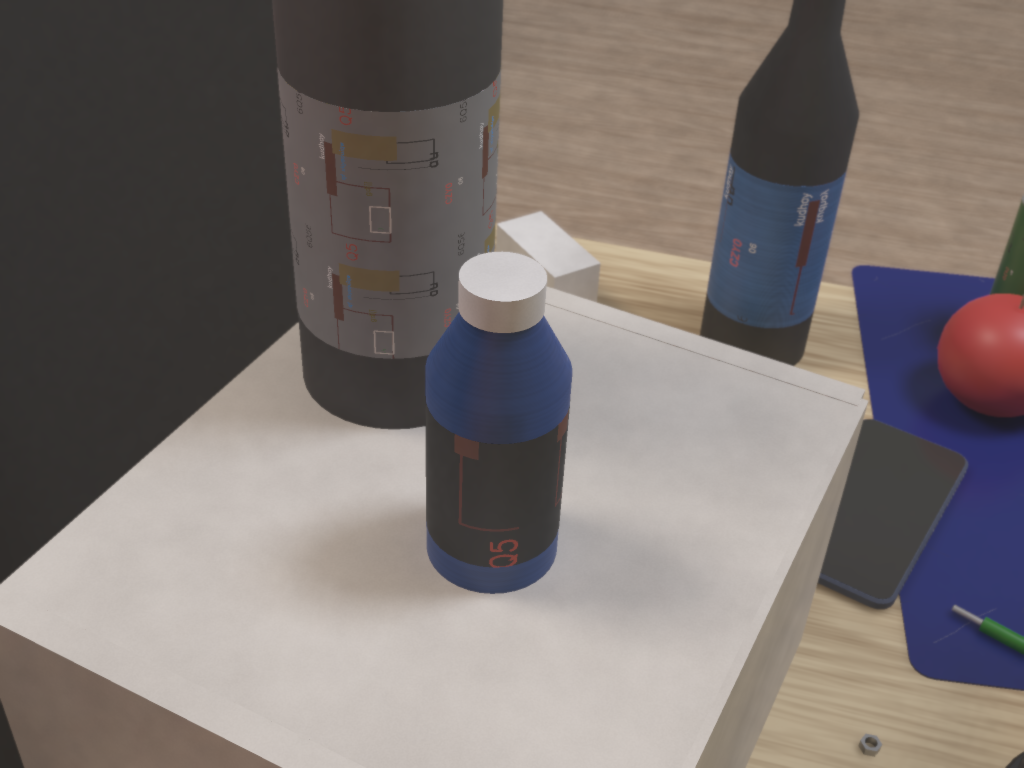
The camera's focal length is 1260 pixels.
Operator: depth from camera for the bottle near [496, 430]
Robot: Approximately 43.7 cm.
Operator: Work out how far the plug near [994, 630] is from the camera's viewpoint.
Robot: Approximately 70.0 cm.
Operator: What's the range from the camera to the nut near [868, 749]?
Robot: Approximately 64.0 cm.
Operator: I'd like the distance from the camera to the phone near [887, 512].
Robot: Approximately 76.8 cm.
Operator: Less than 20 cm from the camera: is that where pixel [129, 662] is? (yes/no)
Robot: No.
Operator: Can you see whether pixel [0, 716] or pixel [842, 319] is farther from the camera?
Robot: Pixel [842, 319].
